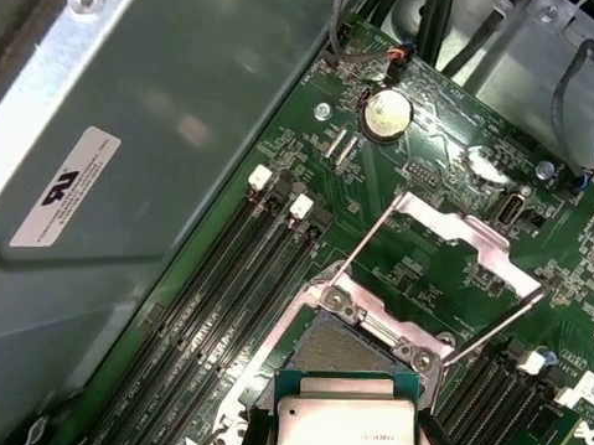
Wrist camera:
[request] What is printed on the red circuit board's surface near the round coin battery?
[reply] The circuit board is green, not red, and the print near the battery is too small to read clearly.
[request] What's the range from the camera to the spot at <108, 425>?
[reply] About 21.6 centimetres
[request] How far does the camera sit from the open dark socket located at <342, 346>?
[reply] About 21.1 centimetres
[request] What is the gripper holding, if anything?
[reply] It appears to be holding a computer processor with a silver metal lid and a green edge.
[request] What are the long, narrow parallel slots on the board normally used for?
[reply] They are normally used for plugging in memory modules.
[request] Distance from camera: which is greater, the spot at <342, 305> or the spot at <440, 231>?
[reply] The spot at <342, 305>
